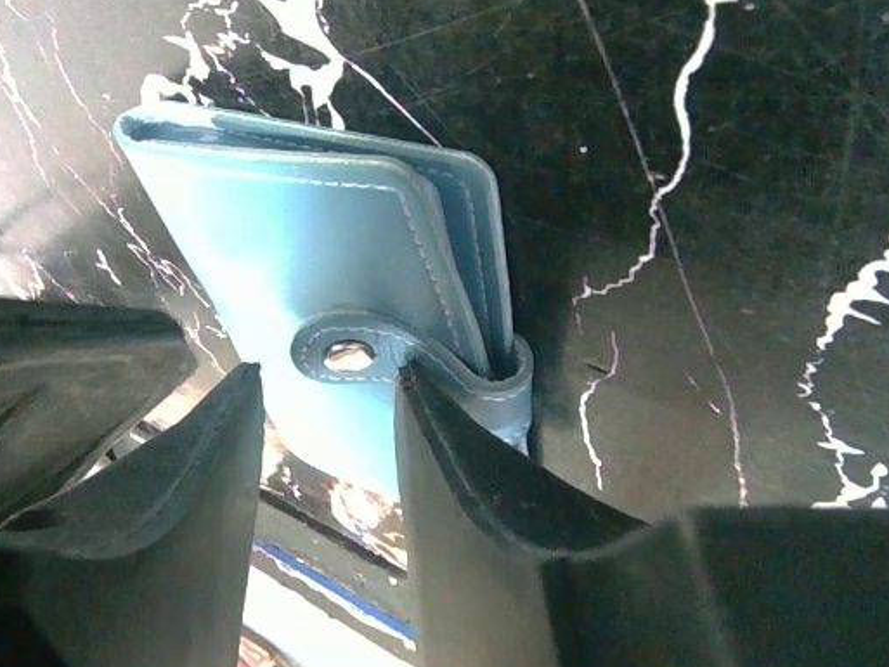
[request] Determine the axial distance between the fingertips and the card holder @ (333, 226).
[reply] Approx. 0.8 cm.
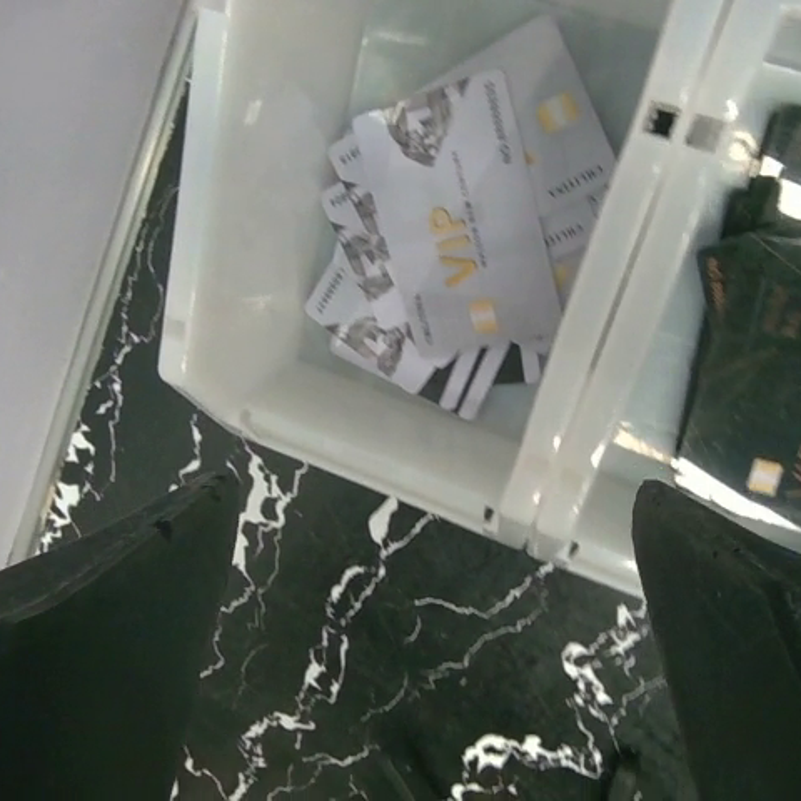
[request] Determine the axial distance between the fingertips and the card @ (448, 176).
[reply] Approx. 13.0 cm.
